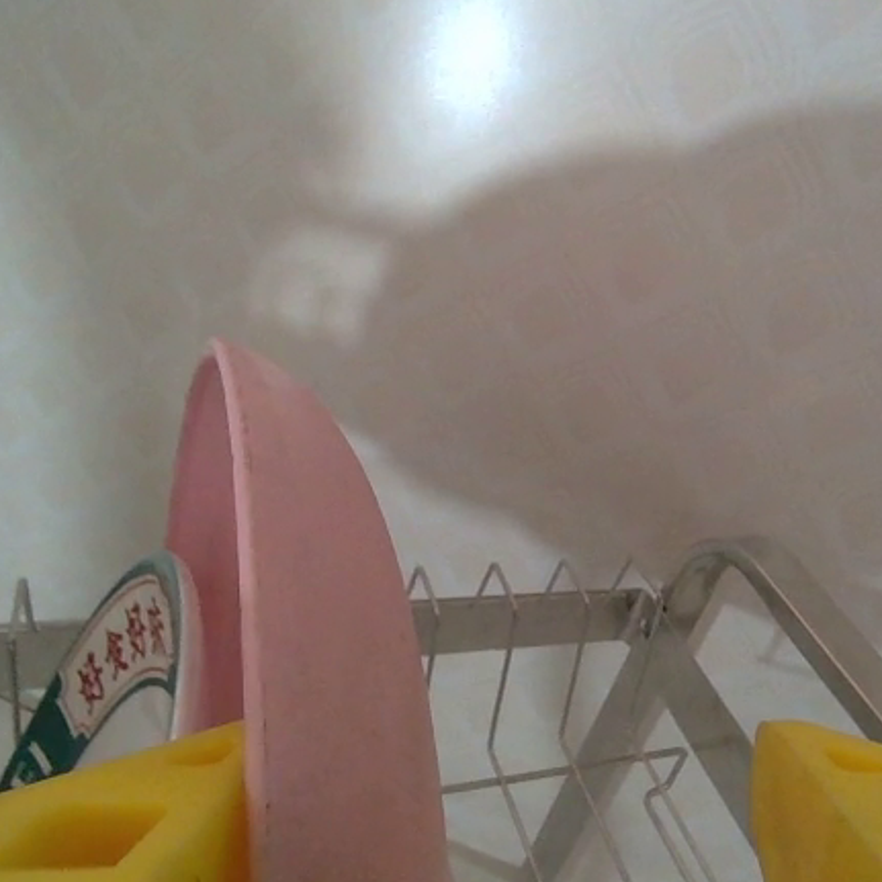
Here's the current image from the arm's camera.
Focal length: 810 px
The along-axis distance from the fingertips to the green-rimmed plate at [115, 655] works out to 3.2 in.
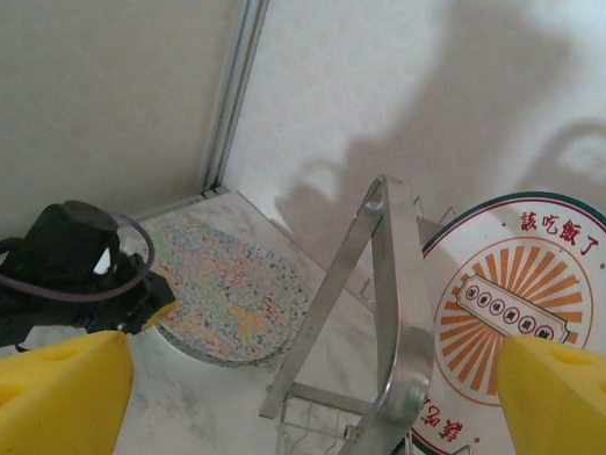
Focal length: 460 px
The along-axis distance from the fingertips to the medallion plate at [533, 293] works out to 6.2 in.
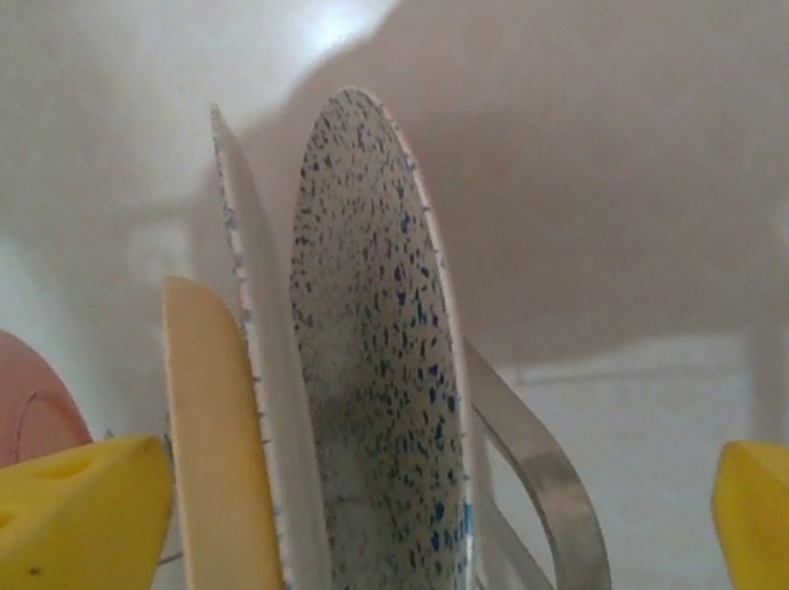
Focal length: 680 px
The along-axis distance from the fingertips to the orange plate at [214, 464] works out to 1.8 in.
